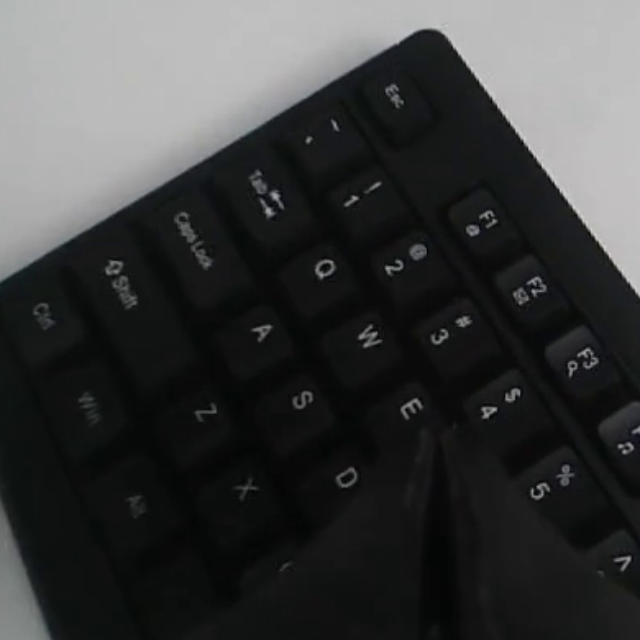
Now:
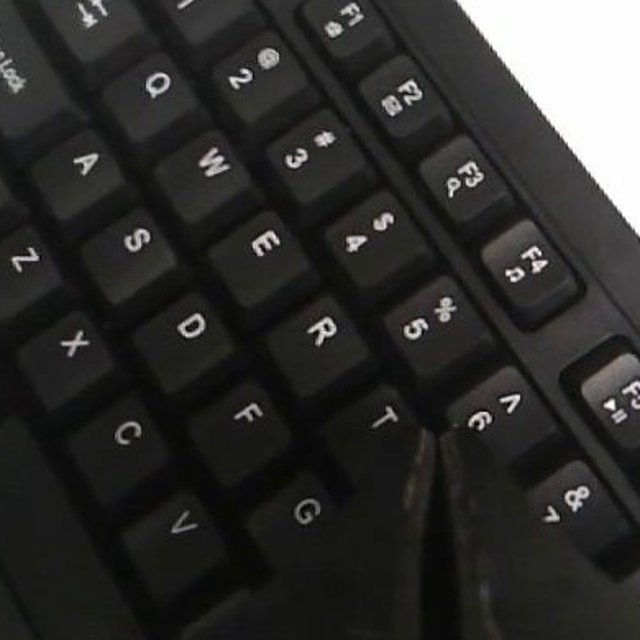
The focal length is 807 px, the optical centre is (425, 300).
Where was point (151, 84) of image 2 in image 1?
[319, 268]
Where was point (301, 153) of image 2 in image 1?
[443, 332]
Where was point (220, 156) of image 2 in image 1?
[375, 332]
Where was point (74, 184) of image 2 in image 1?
[251, 350]
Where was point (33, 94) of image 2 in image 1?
[220, 272]
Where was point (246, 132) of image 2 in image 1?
[398, 313]
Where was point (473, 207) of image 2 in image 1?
[590, 388]
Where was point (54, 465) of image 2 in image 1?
[224, 595]
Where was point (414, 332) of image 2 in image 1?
[538, 493]
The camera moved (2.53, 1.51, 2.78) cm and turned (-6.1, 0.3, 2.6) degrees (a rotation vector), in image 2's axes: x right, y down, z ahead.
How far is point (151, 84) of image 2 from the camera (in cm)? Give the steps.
In image 1: (319, 268)
Lens distortion: small
Without the rotation = (319, 268) rotated by (6.1, -0.3, -2.6) degrees = (310, 186)
Parallax in x = 310 - 151 = 159 px
Pixels from centre = 310 - 425 = -115 px
Depth = (focal length × move right - pixels from centre × move ahead) / parallax = (807 × 2.53 - (-115) × 2.78) / 159 = (2041.71 - (-319.7)) / 159 = 2361.41 / 159 = 14.9 cm
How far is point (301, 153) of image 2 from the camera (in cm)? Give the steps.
In image 1: (443, 332)
Lens distortion: small
Without the rotation = (443, 332) rotated by (6.1, -0.3, -2.6) degrees = (438, 245)
Parallax in x = 438 - 301 = 137 px
Pixels from centre = 438 - 425 = 13 px
Depth = (focal length × move right - pixels from centre × move ahead) / parallax = (807 × 2.53 - 13 × 2.78) / 137 = (2041.71 - 36.14) / 137 = 2005.57 / 137 = 14.6 cm
